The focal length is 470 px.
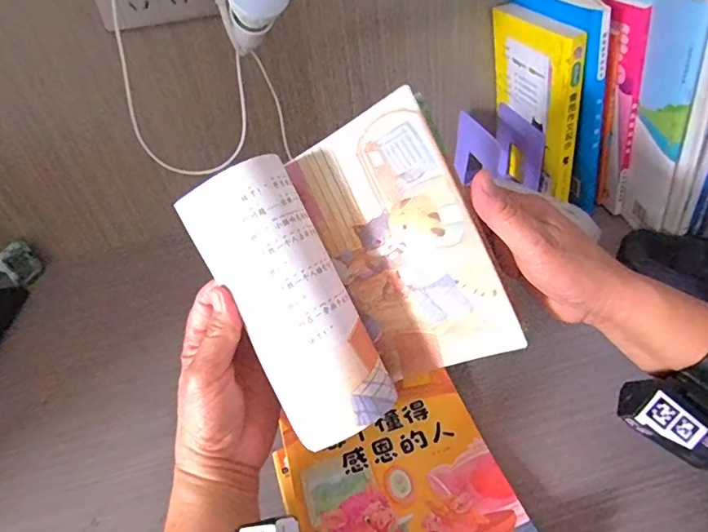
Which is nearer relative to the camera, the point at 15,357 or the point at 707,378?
the point at 707,378

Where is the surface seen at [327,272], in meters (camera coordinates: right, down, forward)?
(-0.018, 0.005, 0.319)

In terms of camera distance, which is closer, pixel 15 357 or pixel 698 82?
pixel 698 82

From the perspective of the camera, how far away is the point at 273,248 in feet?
1.00

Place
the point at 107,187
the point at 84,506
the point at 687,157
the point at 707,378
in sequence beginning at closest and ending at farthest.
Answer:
the point at 707,378 < the point at 84,506 < the point at 687,157 < the point at 107,187

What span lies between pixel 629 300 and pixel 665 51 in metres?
0.26

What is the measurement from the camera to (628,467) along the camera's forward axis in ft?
1.15

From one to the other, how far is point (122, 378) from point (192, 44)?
0.36 m

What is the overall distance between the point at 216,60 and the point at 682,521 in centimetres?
59.2

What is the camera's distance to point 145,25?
0.49 meters

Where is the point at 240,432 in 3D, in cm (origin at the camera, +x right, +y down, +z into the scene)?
(-7.5, 10.9, 30.9)

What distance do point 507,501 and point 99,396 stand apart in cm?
38.2

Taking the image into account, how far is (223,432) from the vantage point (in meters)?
0.30

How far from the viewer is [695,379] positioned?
302 millimetres

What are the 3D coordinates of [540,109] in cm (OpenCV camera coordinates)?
(21.4, -17.9, 53.9)

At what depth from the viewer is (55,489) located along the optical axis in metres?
0.39

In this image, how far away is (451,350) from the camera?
34.1 centimetres

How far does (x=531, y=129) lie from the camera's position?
0.58m

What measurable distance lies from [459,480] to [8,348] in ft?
1.69

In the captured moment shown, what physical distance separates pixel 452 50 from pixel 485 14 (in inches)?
2.15

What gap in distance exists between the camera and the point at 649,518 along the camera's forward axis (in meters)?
0.33

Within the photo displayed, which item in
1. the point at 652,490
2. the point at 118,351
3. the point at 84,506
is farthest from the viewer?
the point at 118,351

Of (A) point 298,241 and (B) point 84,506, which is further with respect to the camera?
(B) point 84,506
